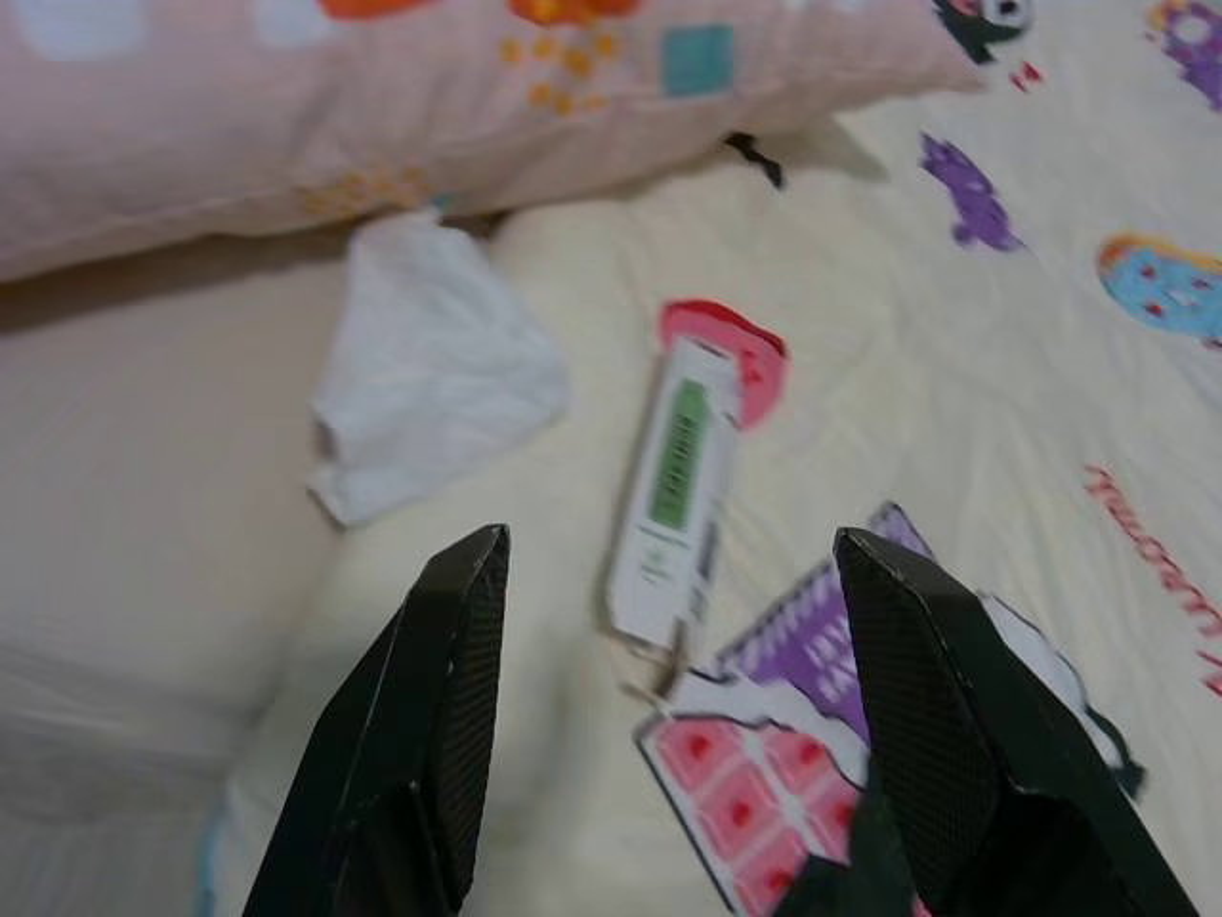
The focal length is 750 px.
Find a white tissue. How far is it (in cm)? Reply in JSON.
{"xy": [443, 377], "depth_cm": 28.6}
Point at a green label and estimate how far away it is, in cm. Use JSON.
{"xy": [690, 411], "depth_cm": 32.4}
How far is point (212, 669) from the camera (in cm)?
27.9
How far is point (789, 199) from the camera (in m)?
0.439
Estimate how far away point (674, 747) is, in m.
0.287
